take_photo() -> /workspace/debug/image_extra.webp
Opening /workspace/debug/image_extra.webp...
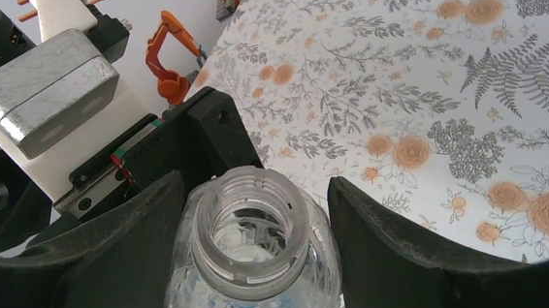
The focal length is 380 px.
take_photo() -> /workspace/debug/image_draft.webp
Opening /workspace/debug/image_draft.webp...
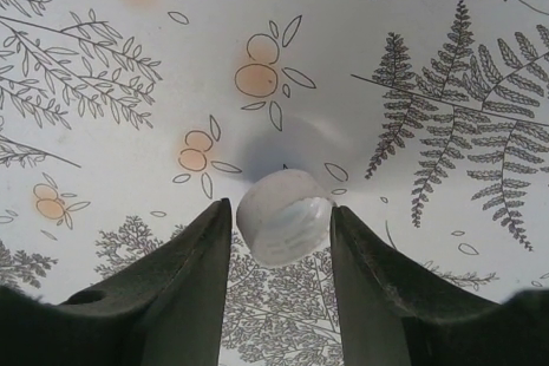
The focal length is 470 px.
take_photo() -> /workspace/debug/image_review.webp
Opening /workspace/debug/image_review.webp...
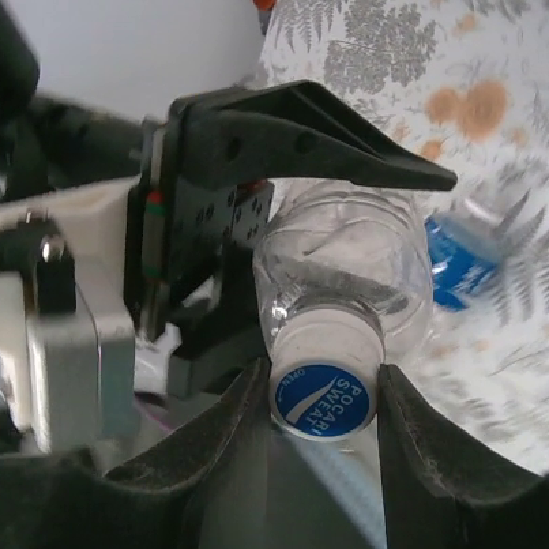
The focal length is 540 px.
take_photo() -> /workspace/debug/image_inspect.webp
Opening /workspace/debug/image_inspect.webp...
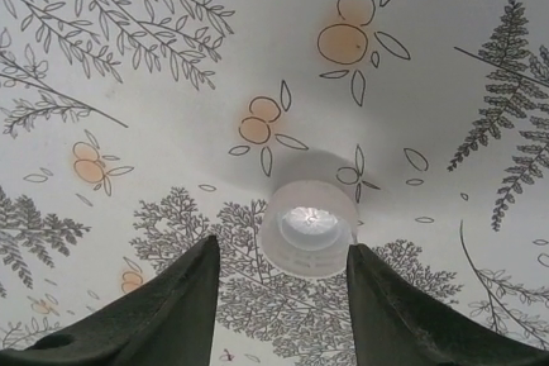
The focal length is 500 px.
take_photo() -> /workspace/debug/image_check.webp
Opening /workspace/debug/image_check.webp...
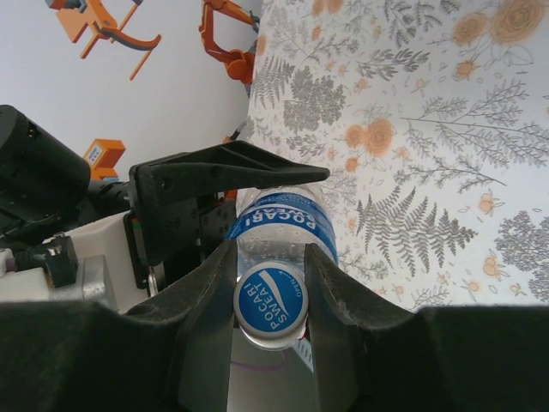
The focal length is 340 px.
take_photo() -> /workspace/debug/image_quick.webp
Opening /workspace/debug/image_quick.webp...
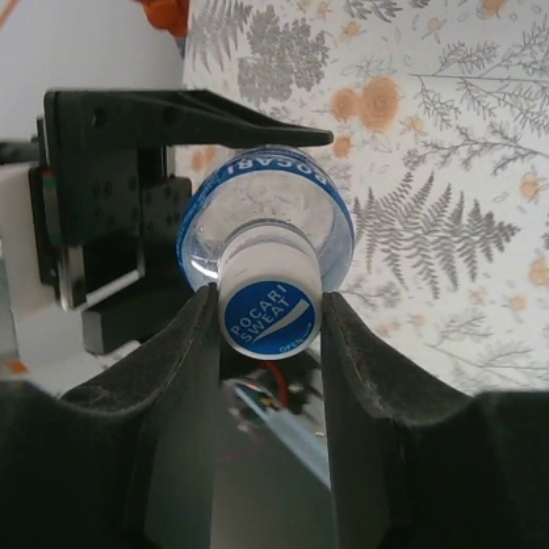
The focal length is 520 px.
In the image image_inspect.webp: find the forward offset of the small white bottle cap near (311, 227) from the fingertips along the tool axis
14mm.
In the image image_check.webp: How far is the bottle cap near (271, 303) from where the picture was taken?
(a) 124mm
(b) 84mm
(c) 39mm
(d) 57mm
(a) 124mm
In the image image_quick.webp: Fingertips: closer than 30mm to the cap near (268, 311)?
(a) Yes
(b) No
(a) Yes
